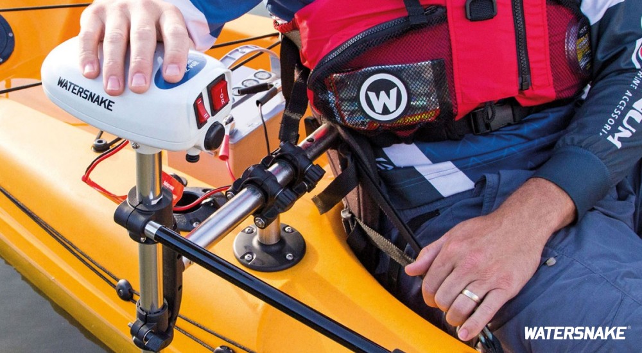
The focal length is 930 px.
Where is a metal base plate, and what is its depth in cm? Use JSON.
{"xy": [269, 252], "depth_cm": 126.0}
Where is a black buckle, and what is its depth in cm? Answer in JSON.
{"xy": [492, 118], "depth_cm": 120.7}
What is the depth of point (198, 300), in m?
1.225
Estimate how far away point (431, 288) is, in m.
1.095
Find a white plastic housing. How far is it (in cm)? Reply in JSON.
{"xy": [134, 109], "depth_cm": 91.5}
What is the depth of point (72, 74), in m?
0.940
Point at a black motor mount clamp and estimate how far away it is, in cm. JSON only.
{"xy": [271, 185], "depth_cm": 111.8}
